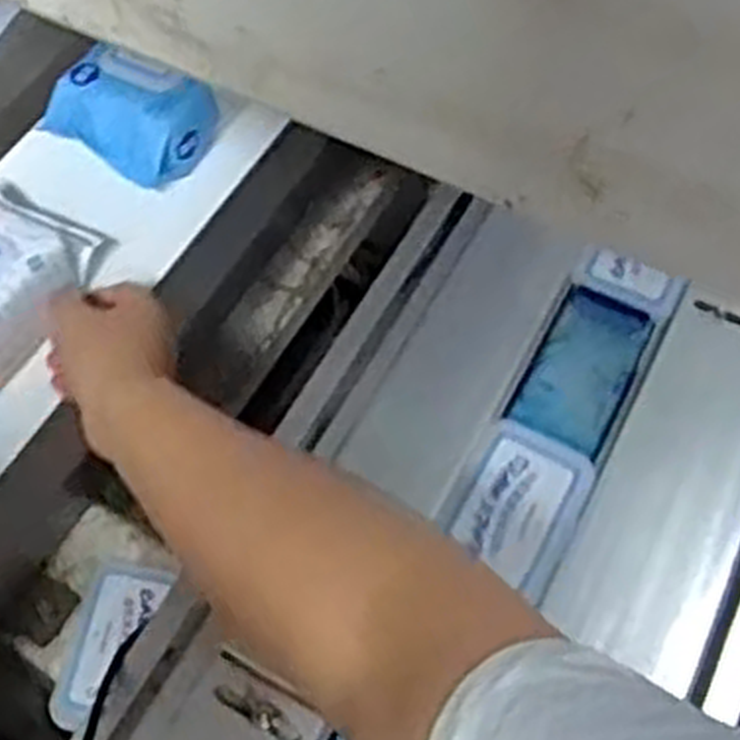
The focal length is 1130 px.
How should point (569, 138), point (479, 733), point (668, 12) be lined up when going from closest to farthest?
point (668, 12) → point (569, 138) → point (479, 733)

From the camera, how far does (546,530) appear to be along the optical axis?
591mm

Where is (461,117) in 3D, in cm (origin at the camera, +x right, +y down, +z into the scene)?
(1.2, -3.3, 14.6)

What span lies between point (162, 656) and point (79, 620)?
5.00 inches

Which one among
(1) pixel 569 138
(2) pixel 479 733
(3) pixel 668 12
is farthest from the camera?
(2) pixel 479 733

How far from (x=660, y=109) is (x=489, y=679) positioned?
26.0 centimetres

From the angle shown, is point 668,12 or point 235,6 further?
point 235,6

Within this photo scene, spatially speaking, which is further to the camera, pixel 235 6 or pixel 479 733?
pixel 479 733

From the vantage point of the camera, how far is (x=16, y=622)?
66.2cm

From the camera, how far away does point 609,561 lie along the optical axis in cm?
57.6

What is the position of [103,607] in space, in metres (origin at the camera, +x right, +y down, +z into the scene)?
(-0.156, 0.138, 0.665)

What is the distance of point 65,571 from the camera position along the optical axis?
0.68 m

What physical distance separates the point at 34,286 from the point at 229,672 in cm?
25.3

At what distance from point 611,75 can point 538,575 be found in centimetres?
48.4

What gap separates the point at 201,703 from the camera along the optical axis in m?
0.55

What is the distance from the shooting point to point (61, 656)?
65.3 centimetres

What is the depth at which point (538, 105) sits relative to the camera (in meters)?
0.14

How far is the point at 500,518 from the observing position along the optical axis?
1.965ft

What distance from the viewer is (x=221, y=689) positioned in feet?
1.81

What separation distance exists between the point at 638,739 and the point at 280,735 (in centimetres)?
26.0

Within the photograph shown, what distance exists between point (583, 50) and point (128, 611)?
1.922 feet

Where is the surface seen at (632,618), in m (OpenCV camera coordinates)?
(0.125, 0.118, 0.581)
